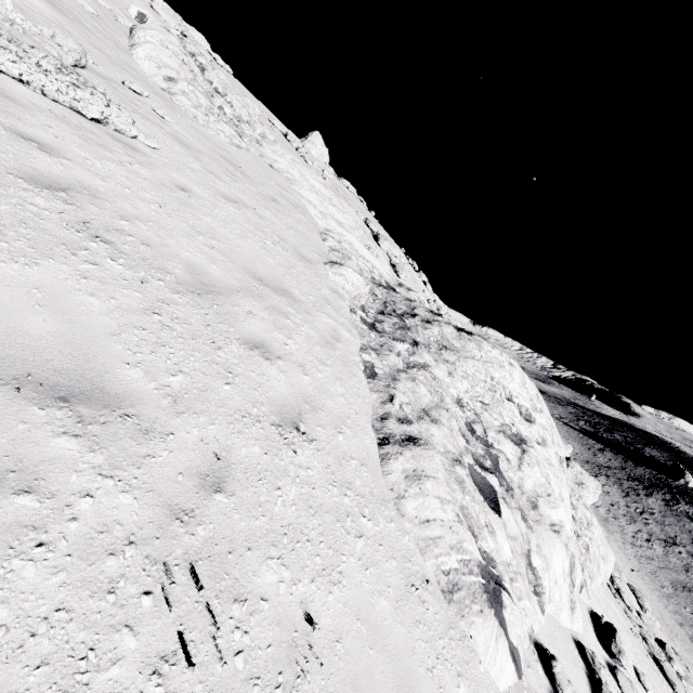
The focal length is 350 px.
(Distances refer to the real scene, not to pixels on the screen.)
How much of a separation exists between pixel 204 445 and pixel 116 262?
2591 mm

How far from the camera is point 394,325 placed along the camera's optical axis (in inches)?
361

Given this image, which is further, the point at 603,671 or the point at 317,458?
the point at 603,671

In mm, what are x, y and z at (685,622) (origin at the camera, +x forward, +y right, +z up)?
(25125, 24615, -19982)

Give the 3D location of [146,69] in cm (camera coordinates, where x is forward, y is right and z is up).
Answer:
(1125, -649, 898)

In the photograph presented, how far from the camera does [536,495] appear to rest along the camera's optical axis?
757cm

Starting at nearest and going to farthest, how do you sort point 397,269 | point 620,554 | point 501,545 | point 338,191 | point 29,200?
1. point 29,200
2. point 501,545
3. point 397,269
4. point 338,191
5. point 620,554

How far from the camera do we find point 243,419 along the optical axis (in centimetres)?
383

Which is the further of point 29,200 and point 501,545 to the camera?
point 501,545

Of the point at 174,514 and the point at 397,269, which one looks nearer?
the point at 174,514

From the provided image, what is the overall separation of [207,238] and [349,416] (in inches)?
158

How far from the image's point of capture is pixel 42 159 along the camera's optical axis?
4.71 metres

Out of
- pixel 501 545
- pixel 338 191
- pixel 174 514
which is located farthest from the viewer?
pixel 338 191

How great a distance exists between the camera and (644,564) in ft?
102

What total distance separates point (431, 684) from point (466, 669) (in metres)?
0.71

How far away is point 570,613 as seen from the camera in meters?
6.97

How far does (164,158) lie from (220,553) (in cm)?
786

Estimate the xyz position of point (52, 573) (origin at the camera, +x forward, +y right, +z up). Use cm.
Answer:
(204, -173, -134)

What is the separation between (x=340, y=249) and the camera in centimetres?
1168

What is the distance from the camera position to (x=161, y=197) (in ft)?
20.3

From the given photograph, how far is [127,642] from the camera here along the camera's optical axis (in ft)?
6.84

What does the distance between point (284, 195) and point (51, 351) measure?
1056 cm

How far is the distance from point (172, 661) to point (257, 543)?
0.96 m
